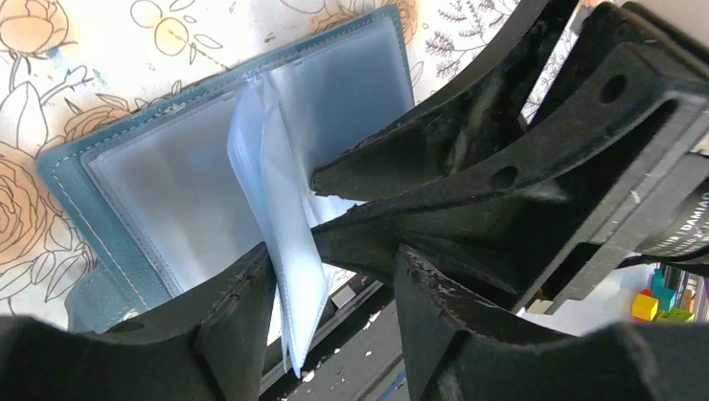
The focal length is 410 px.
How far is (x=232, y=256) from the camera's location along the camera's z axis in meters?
0.172

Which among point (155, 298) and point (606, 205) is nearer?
point (606, 205)

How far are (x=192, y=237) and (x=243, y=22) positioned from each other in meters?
0.085

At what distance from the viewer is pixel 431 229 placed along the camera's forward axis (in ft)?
0.461

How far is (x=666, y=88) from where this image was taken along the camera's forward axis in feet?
0.293

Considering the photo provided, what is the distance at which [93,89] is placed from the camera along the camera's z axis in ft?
0.417

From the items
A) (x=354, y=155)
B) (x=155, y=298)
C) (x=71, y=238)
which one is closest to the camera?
(x=71, y=238)

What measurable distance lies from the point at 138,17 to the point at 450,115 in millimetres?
117

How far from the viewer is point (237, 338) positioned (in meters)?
0.091

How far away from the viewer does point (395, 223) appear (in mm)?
140

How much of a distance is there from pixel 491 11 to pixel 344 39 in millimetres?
123

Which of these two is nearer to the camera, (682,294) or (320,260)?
(320,260)

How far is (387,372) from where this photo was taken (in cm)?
26.2

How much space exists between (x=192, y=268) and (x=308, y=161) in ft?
0.221

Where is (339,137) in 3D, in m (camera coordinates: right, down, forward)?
(-0.007, -0.030, 0.195)

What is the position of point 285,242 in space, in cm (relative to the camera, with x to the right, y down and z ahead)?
(-2.4, 1.5, 14.3)

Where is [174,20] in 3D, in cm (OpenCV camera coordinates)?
(-6.2, -6.2, 13.9)

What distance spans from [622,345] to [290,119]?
0.156m

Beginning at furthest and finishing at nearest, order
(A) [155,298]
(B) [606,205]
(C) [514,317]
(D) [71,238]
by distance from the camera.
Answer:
(A) [155,298], (D) [71,238], (B) [606,205], (C) [514,317]

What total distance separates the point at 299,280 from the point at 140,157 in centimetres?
7.1

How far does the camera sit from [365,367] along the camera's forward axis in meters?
0.247

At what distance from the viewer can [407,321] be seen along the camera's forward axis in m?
0.119

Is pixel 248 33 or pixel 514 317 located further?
pixel 248 33
